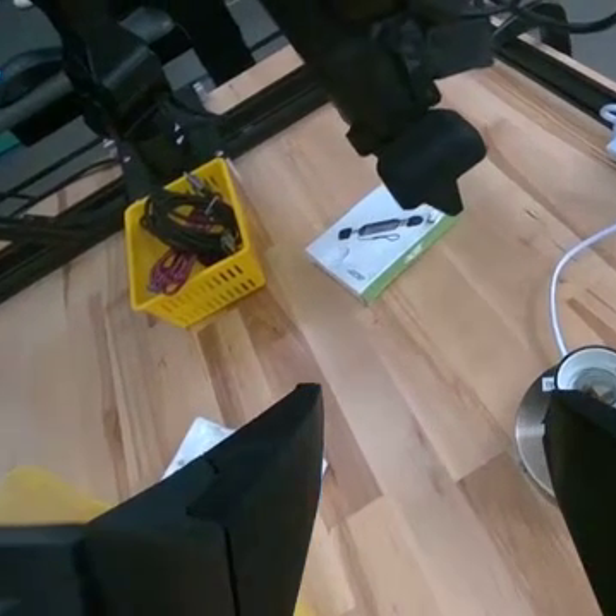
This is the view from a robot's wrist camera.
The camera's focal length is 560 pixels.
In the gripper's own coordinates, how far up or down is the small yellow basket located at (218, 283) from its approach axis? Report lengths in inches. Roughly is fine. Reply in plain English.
The TCP, moving up or down in gripper coordinates to center on the small yellow basket located at (218, 283), needs to go 4 inches down.

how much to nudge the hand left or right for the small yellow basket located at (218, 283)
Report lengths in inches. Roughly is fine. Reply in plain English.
The side offset from the fingertips to the small yellow basket works out to 6 inches left.

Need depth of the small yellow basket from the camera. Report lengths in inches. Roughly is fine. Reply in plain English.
The small yellow basket is at a depth of 19 inches.

